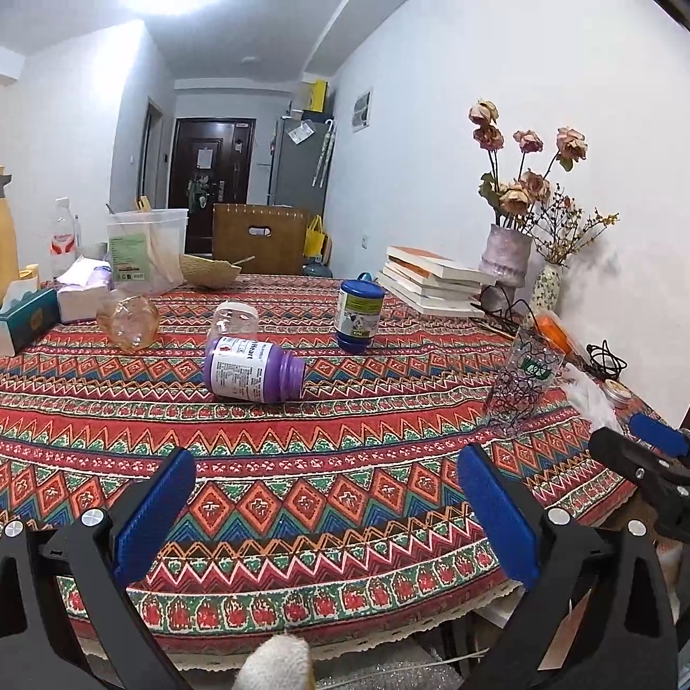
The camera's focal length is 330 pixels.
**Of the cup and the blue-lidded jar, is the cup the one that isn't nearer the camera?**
no

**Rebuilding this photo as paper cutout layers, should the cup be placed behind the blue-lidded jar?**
no

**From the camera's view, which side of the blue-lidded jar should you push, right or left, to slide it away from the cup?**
right

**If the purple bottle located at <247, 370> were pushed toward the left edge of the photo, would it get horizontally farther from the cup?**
yes

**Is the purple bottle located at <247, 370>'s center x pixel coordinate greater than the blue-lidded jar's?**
no

